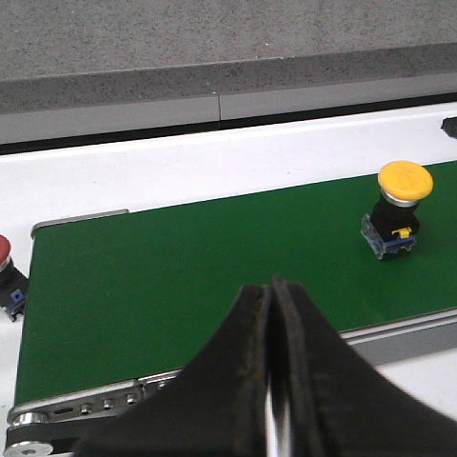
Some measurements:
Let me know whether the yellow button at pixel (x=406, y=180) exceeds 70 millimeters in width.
no

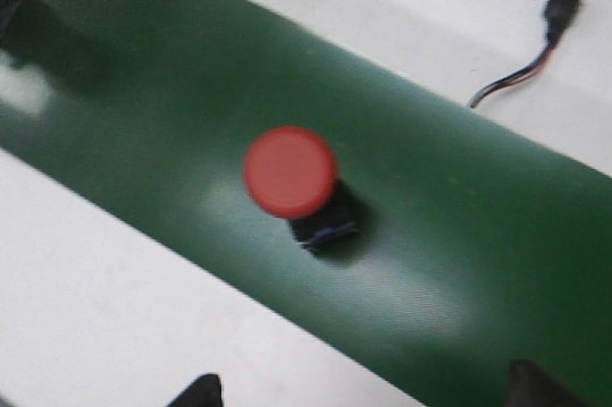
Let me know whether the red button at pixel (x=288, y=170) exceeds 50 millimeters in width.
no

